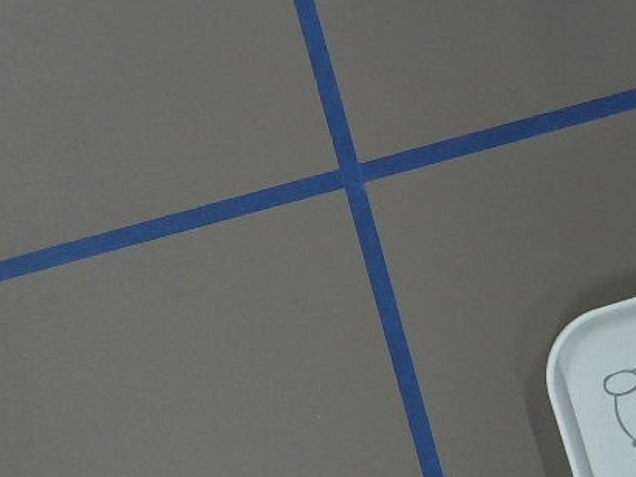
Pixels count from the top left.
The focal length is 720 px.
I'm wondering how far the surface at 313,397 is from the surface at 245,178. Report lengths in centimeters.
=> 11.6
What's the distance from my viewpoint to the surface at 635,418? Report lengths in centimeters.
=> 35.2
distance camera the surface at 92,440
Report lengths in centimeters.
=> 37.7
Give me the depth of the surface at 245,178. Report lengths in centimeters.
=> 36.8
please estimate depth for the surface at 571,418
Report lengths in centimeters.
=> 35.3
